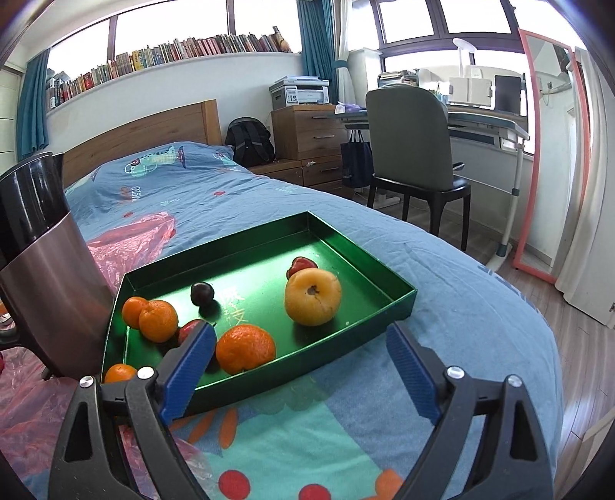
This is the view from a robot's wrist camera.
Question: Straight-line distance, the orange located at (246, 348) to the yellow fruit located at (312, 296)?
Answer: 2.8 inches

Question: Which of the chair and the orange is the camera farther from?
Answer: The chair

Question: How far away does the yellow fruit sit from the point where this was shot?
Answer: 7.7 inches

